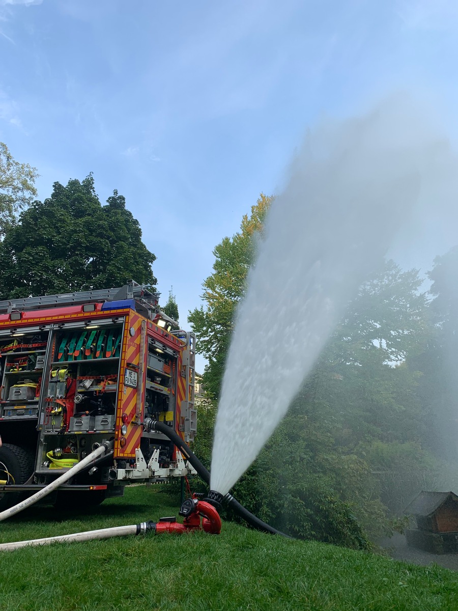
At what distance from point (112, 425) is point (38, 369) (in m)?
2.00

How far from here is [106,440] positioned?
708 cm

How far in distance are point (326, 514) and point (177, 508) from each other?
123 inches

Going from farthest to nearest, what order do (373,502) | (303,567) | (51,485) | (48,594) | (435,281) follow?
(435,281)
(373,502)
(51,485)
(303,567)
(48,594)

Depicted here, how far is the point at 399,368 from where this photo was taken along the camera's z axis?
19781 mm

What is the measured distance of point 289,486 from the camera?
8.53 metres

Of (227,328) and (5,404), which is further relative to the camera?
(227,328)

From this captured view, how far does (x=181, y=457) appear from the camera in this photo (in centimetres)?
828

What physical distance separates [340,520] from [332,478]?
1.32 meters

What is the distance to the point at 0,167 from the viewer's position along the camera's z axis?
85.9ft

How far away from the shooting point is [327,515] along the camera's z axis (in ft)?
27.2

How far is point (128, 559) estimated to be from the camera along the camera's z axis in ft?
13.3

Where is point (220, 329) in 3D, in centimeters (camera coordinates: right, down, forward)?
(-38, 103, 1897)

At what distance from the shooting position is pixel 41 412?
7.48 metres

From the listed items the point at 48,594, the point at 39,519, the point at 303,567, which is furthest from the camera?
the point at 39,519

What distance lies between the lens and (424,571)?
4.42 metres

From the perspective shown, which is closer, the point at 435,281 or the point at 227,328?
the point at 227,328

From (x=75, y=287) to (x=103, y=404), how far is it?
13.4m

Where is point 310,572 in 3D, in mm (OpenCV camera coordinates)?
(701, 2301, 3830)

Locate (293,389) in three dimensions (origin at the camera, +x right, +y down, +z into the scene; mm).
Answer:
(1133, 1482, 7805)

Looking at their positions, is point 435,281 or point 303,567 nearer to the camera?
point 303,567

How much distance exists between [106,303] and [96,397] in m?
1.63

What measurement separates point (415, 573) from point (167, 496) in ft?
25.3
